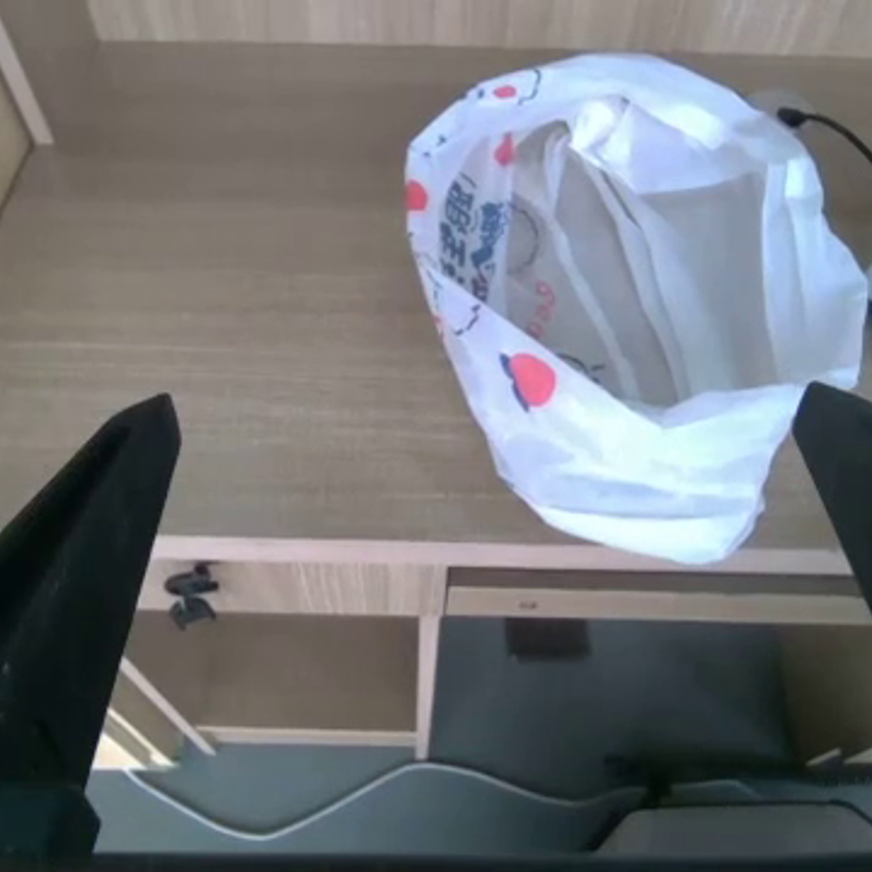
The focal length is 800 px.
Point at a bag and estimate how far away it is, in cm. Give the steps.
Location: (652, 289)
Edge pixels: (546, 67), (750, 533)
Apparent span = sqrt((750 - 546)^2 + (533 - 67)^2) = 509 px
Physical span ≈ 29.4 cm
Distance from the camera = focal length * physical span / apparent span = 800 * 29.4 / 509 = 46.2 cm
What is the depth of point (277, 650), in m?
0.985
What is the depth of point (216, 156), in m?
0.590
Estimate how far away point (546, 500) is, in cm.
39.5
